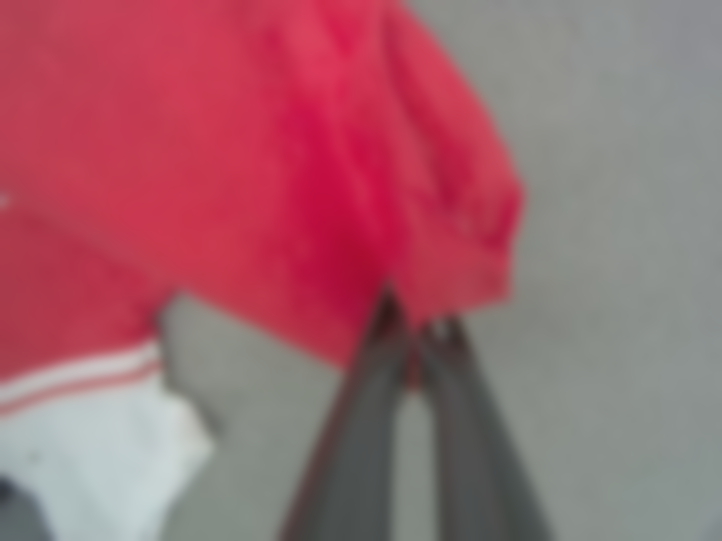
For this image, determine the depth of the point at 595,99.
About 0.214 m
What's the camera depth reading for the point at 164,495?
About 0.221 m
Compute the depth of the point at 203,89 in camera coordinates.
About 0.192 m
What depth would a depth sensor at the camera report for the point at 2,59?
About 0.184 m
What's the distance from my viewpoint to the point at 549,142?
About 0.213 m
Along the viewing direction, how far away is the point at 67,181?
About 0.193 m
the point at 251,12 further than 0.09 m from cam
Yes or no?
Yes
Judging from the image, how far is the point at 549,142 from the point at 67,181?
About 0.234 m
